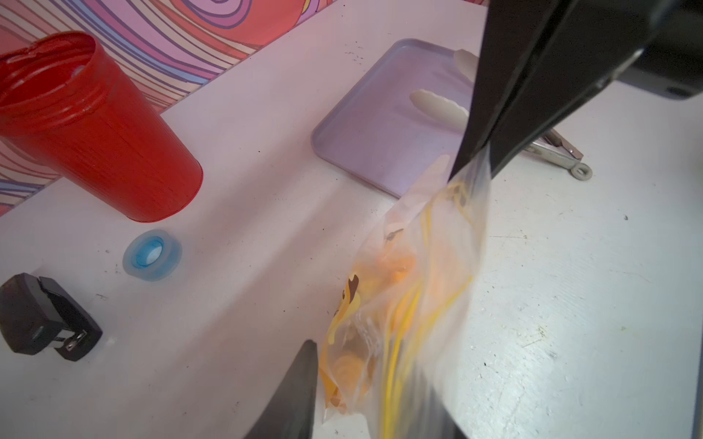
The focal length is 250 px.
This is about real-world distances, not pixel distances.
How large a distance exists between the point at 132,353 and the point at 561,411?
1.268ft

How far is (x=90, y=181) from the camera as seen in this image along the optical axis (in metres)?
0.240

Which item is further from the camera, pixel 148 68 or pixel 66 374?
pixel 148 68

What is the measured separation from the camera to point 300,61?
465mm

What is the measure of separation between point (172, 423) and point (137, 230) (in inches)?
8.12

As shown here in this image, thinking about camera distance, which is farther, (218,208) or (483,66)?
(218,208)

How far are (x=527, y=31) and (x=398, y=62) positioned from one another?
0.423m

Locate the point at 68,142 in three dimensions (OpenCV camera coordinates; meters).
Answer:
(-0.238, -0.058, 0.206)

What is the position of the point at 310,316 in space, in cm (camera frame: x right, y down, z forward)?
(-4.2, 9.5, 24.6)

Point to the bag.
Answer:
(418,265)

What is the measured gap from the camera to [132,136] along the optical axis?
0.238 metres

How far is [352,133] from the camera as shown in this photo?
0.367 metres

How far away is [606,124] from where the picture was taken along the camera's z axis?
0.358 m

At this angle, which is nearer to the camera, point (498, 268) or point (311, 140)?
point (498, 268)

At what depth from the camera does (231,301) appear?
256 mm

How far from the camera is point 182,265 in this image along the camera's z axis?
0.908 ft

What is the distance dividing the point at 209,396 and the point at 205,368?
2.3 centimetres

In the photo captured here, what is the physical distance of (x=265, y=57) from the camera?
0.475 meters
